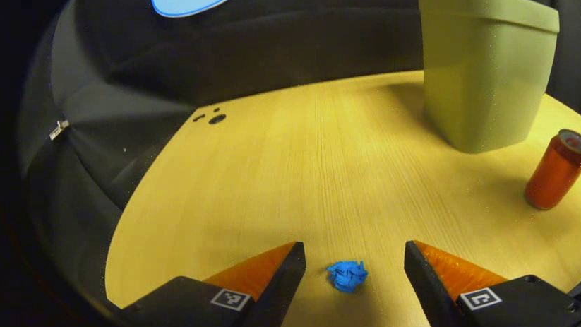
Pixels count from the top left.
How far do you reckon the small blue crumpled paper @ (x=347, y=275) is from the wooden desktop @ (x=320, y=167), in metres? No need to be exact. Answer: 0.20 metres
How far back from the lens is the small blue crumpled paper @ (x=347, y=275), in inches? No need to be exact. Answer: 7 inches
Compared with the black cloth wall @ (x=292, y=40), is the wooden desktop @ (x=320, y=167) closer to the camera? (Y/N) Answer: Y
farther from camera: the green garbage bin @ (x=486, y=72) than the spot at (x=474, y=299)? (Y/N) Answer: Y
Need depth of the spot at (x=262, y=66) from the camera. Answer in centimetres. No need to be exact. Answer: 57 centimetres
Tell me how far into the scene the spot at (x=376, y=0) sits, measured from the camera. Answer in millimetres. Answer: 382 millimetres
